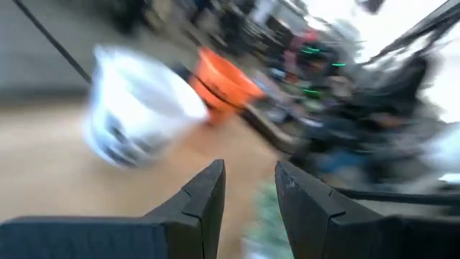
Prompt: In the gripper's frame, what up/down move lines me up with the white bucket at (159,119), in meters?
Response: It's 0.026 m down.

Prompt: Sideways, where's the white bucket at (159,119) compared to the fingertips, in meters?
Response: Just about 0.097 m left.

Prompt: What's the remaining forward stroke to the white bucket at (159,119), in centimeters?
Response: 16.9 cm from the fingertips.

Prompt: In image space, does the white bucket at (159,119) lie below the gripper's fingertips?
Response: No.

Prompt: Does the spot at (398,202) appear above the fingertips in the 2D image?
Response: No.

